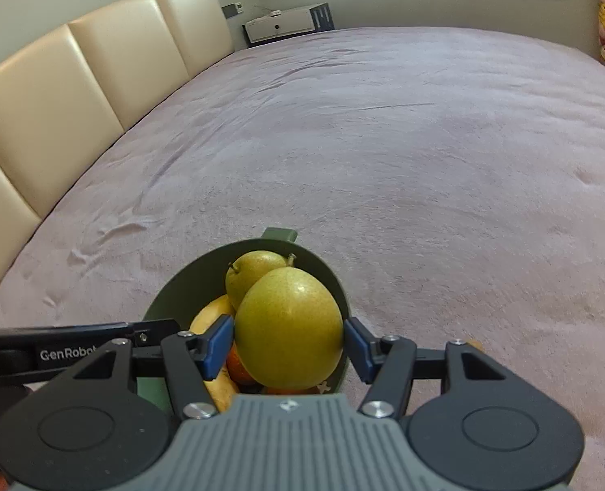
Is point (241, 253) less than 10 centimeters out from the lens? True or false?
=> False
Calculate the distance from point (241, 253) to point (235, 75). Report lengths in centimetres. Answer in a sentence.
=> The segment joining point (241, 253) and point (235, 75) has a length of 102 centimeters.
how far away is point (72, 208) from the camera in this shot
Report lengths in centimetres. Answer in a sentence.
=> Point (72, 208) is at a depth of 66 centimeters.
how far away is point (292, 72) from the camera in this shot
Report lengths in centimetres. Answer in a sentence.
=> From the lens, point (292, 72) is about 86 centimeters away.
Which one is farther, camera-wise: point (71, 46) or point (235, 75)? Answer in a sentence.
=> When point (71, 46) and point (235, 75) are compared by camera distance, the farther is point (235, 75).
Tell me the distance from the camera to point (374, 40). Report lengths in centimetres. Answer in a sentence.
=> The camera is separated from point (374, 40) by 98 centimeters.
